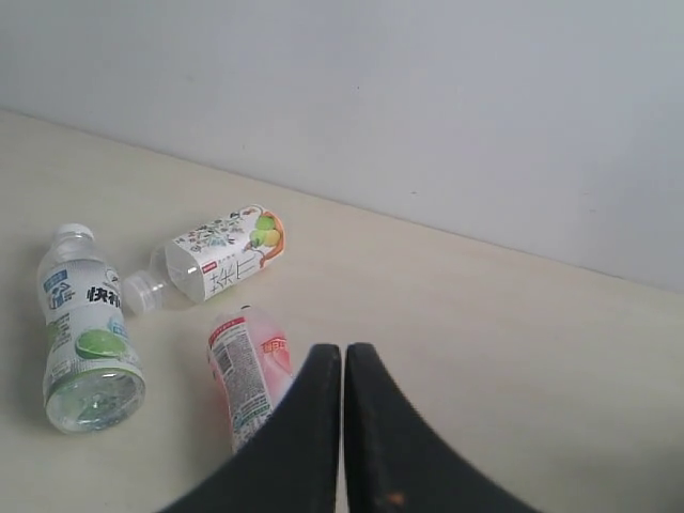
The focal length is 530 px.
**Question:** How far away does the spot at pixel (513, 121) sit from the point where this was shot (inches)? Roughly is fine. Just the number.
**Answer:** 23

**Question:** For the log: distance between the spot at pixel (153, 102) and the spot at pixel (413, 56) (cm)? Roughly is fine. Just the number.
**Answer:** 37

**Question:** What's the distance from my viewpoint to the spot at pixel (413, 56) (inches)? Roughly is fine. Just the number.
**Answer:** 23

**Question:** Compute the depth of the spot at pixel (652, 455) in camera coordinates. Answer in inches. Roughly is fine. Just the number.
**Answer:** 18

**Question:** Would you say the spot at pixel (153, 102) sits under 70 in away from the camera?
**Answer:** yes

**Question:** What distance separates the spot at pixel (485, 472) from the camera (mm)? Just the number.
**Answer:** 425

